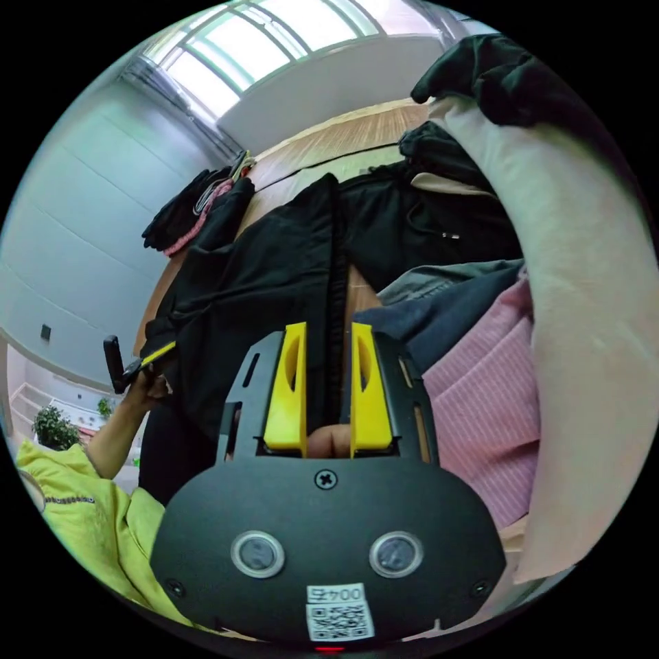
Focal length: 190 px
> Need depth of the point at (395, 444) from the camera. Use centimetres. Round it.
6
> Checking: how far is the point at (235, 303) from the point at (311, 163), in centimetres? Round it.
62
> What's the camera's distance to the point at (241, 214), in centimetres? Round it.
59
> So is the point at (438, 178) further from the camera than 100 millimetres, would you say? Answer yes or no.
Yes.
